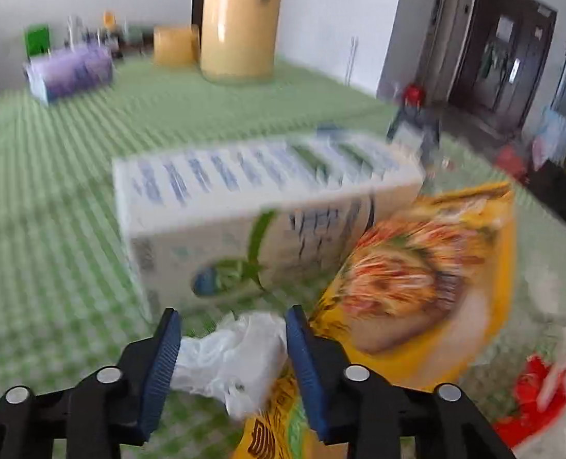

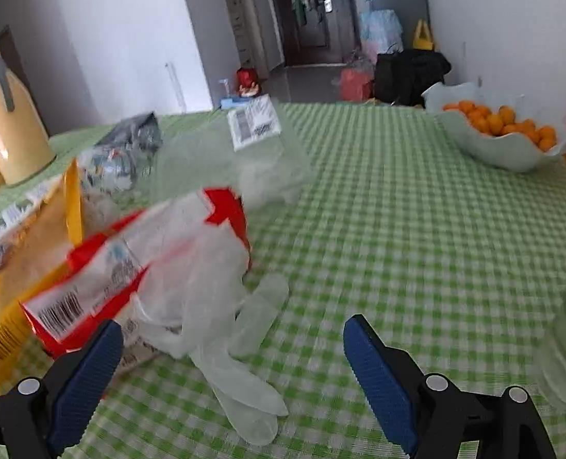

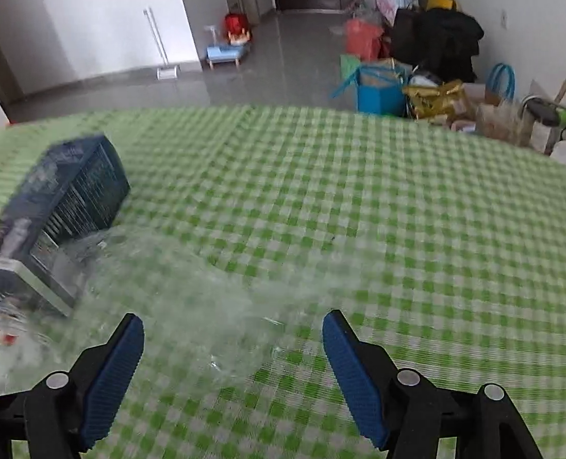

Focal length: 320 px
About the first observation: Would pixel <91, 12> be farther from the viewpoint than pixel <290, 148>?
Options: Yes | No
Yes
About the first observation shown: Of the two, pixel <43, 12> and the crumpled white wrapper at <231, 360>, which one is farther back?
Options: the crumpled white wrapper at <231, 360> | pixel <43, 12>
pixel <43, 12>
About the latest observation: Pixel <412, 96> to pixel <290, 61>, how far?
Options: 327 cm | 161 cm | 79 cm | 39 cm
161 cm
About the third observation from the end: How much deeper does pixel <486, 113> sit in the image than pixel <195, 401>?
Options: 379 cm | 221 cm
379 cm
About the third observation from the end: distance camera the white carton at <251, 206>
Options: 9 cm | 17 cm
17 cm
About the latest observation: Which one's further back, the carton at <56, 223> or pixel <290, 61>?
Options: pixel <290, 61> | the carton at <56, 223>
pixel <290, 61>
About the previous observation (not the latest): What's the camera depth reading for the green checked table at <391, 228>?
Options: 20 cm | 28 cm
28 cm
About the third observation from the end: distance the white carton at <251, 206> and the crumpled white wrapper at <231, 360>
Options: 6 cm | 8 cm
8 cm
